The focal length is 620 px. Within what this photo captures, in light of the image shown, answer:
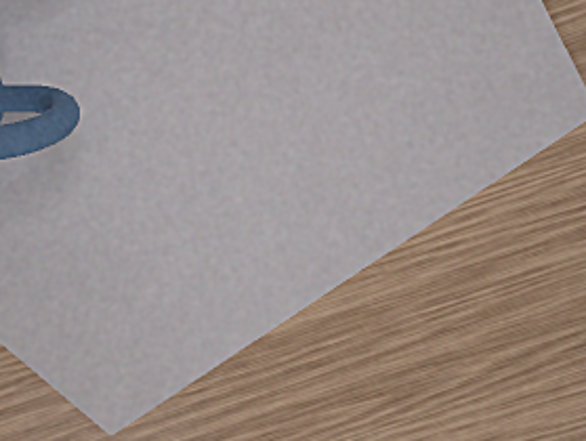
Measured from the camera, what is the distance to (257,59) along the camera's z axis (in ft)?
0.808

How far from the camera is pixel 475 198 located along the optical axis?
0.295 metres

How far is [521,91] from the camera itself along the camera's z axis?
0.273 meters

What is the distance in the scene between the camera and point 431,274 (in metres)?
0.309

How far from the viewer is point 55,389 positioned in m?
0.297

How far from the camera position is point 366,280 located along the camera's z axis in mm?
304
